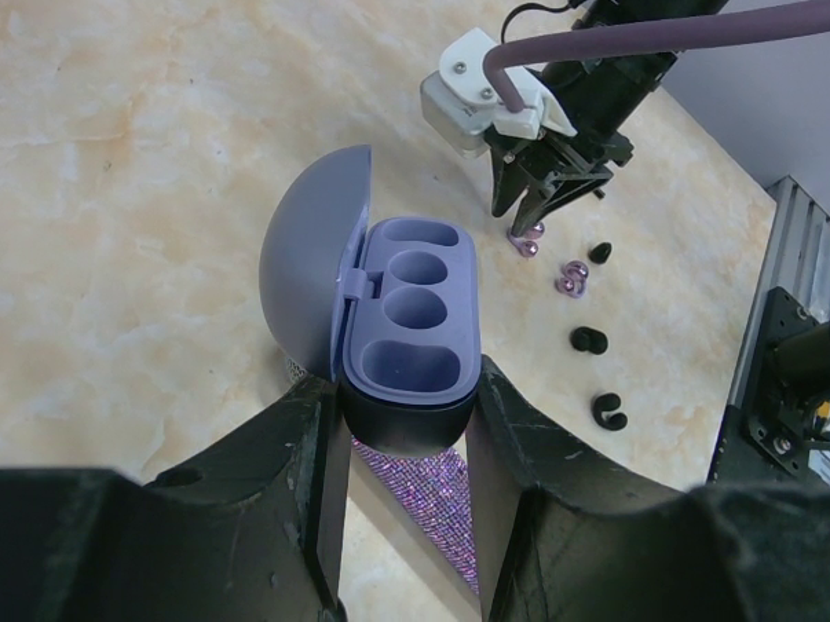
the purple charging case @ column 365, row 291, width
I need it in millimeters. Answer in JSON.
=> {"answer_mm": 56}
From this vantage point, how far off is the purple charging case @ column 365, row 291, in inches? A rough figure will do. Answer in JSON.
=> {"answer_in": 5}
